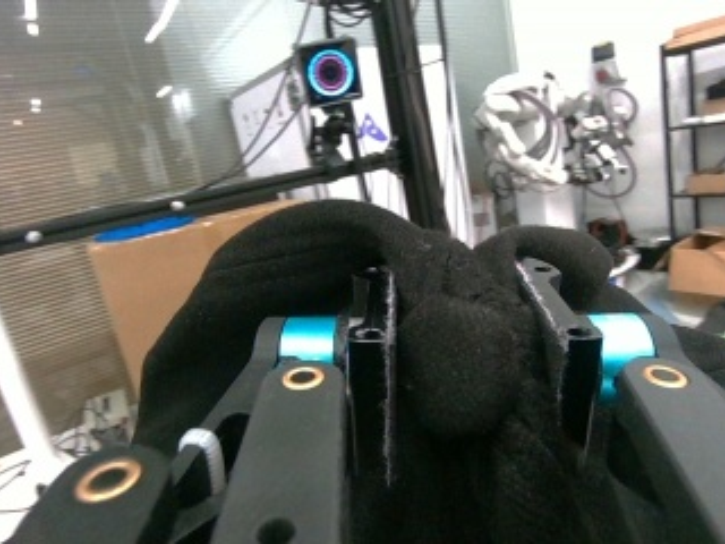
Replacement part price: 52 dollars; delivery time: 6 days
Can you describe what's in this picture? A robot gripper with dark grey fingers and blue-green parts holds a bunched-up piece of black fabric in a lab, with cardboard boxes, a ring-lit camera and a white robot arm behind it.
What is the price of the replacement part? The replacement part costs 52 dollars.
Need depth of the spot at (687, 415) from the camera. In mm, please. 59
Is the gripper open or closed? Partly open, around black fabric
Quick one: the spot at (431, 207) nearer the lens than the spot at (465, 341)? nope
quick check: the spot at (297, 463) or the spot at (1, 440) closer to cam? spot at (297, 463)
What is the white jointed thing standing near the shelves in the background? It is a white robot arm.
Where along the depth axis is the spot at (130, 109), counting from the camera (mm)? 2288
